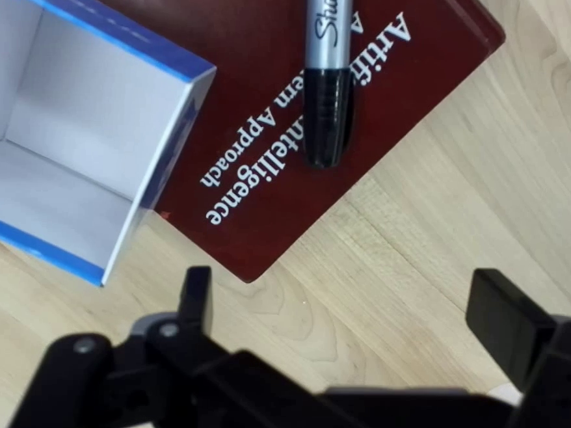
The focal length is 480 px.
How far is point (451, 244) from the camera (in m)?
0.321
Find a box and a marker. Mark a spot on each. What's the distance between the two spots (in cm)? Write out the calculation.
Box: pixel (48, 131), depth ≈ 25.8 cm
Marker: pixel (328, 85), depth ≈ 22.8 cm
Difference across the image ≈ 14.7 cm
Depth difference = 25.8 - 22.8 = 3.0 cm
Distance = √(difference across the image² + depth difference²) = √(14.7² + 3.0²) = 15.0 cm
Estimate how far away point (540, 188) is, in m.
0.306
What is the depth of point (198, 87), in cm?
19.0
